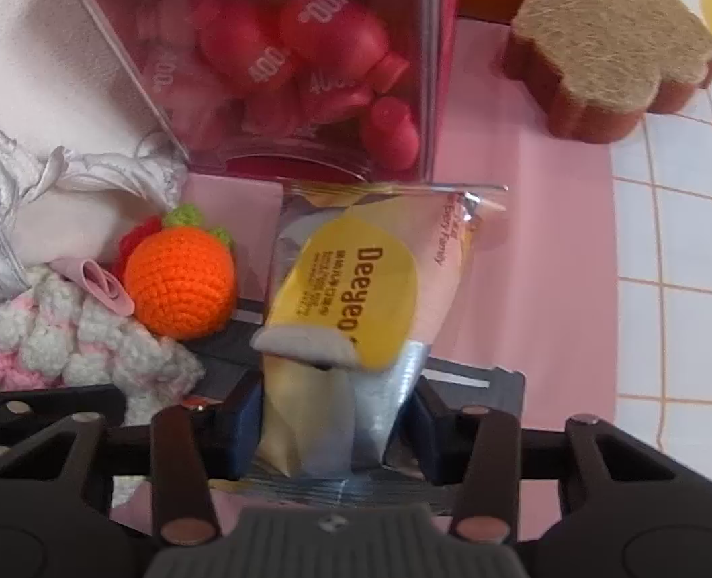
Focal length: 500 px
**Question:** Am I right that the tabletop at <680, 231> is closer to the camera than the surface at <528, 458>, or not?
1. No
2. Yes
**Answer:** 1.

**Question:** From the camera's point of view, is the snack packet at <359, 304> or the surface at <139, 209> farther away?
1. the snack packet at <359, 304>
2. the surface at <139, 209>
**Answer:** 2.

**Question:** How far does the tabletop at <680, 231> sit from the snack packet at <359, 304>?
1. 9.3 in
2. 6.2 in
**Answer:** 2.

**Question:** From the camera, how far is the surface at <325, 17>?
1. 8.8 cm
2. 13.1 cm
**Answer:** 2.

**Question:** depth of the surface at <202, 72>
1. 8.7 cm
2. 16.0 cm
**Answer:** 2.

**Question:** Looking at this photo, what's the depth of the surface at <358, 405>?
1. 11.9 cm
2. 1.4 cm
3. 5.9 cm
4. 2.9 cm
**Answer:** 1.

